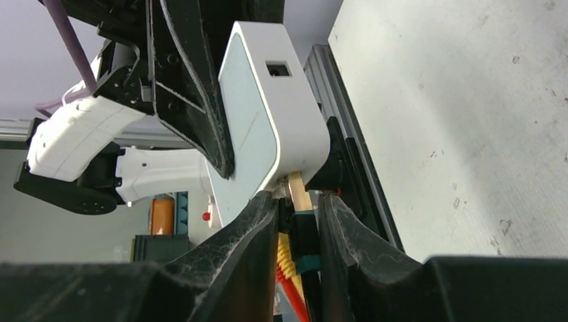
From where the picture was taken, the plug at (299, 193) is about 0.139 m away.
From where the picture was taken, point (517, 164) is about 0.291 m away.
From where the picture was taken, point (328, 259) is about 0.109 m away.
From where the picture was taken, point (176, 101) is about 0.222 m away.
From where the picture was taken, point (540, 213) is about 0.270 m away.
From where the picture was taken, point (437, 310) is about 0.035 m away.
